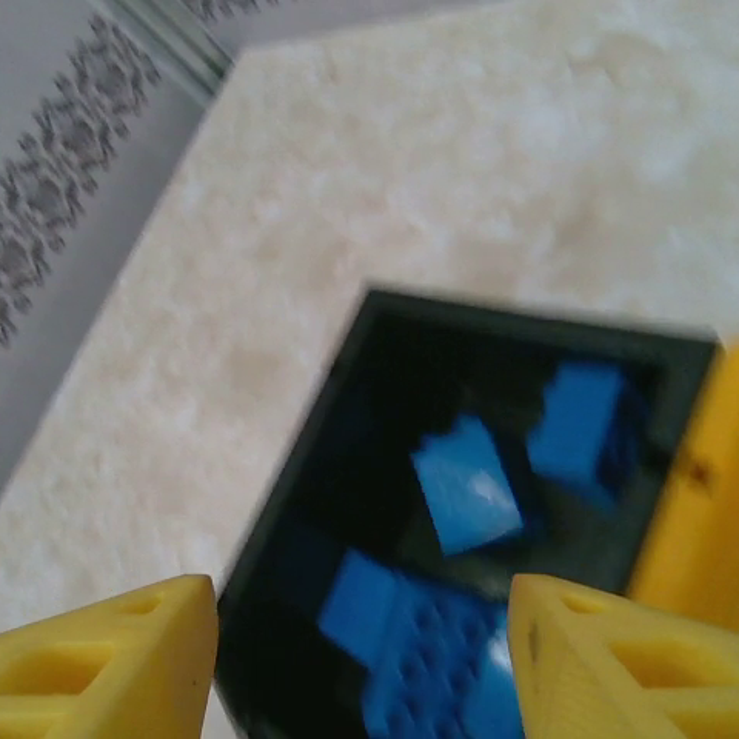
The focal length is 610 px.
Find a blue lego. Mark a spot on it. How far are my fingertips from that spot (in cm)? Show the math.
Where the fingertips would meet: at (363, 604), depth ~ 9.3 cm
Blue lego: at (467, 488), depth ~ 21.8 cm
Forward = object depth - fingertip depth = 21.8 - 9.3 = 12.5 cm
Right of the fingertips ~ 3.8 cm
Down from the fingertips ~ 0.5 cm
Straight-line distance = sqrt(forward**2 + right**2 + down**2) = sqrt(12.5**2 + 3.8**2 + 0.5**2) = 13.1 cm
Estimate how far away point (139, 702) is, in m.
0.06
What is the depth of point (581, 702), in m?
0.07
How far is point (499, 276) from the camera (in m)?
0.29
